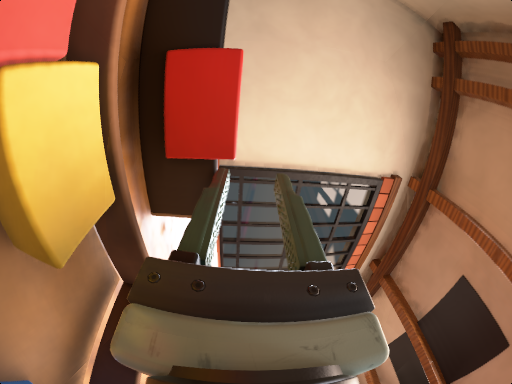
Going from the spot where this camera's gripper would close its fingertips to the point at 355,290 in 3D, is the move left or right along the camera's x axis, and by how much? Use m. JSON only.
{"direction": "right", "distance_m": 0.038}

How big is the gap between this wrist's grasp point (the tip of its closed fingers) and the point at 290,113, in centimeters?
124.6

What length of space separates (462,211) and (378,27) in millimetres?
1674

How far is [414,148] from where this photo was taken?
4.698ft

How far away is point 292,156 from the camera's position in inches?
55.66

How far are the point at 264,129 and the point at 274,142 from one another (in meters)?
0.121

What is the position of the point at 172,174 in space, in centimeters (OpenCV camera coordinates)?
(-7.4, -1.6, 16.0)

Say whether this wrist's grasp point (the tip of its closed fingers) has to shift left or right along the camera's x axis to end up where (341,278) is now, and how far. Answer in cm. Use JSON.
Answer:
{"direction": "right", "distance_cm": 3.4}

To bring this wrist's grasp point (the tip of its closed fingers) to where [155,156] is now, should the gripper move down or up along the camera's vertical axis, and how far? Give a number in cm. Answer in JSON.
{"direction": "up", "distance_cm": 2.0}

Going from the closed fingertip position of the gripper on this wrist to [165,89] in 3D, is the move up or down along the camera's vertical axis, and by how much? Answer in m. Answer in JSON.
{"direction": "up", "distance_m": 0.055}

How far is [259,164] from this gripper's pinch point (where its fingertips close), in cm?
127.3

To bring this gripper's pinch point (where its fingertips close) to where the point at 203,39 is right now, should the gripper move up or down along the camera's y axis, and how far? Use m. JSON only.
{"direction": "up", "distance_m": 0.105}

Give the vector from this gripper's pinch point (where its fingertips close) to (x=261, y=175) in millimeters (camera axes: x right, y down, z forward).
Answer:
(43, -109, 1225)

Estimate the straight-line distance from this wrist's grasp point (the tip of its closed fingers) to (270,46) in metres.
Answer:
1.297

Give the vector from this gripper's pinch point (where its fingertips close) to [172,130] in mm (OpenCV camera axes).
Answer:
(-52, -30, -53)

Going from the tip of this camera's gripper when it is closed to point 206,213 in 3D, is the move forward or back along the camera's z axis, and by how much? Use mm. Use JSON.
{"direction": "back", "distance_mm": 65}

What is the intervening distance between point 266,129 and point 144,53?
125.4 centimetres

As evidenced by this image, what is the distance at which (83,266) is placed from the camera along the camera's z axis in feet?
0.219

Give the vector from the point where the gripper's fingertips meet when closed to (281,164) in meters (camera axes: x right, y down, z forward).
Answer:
(0.196, -0.197, 1.270)

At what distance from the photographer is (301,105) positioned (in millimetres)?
1239
